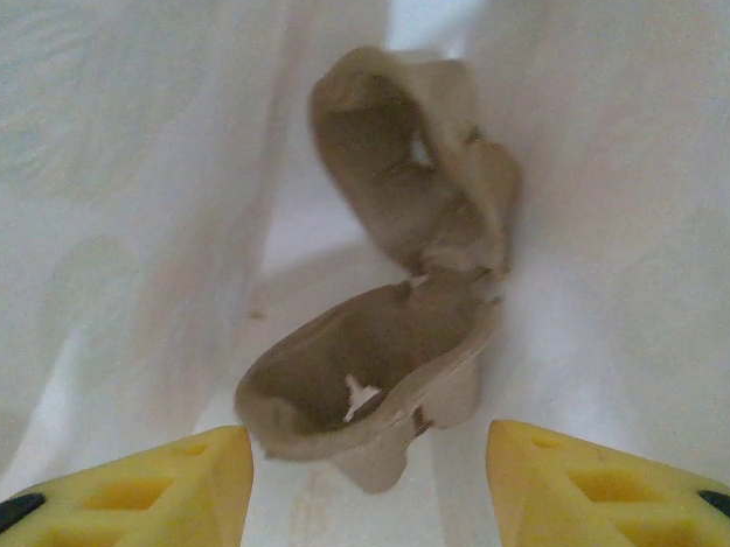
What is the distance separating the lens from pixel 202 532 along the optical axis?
6.9 centimetres

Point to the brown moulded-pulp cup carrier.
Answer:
[386, 343]

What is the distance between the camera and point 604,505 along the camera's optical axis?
6.0 centimetres

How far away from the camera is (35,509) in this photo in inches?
2.41

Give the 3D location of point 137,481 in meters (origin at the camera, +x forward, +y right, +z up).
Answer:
(0.071, -0.036, -0.033)

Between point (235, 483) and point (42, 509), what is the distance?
3.1cm

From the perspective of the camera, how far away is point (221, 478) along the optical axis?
7.7cm

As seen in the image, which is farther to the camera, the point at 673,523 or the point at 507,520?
the point at 507,520

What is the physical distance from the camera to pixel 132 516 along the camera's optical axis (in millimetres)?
59

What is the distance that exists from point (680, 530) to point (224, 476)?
0.07m

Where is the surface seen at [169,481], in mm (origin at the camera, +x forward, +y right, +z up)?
(69, -30, -32)

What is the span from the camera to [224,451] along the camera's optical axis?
0.08 m

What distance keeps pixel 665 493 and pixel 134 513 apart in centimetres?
7.3

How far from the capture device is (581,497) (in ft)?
0.20

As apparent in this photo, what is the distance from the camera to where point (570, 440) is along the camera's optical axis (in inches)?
3.10
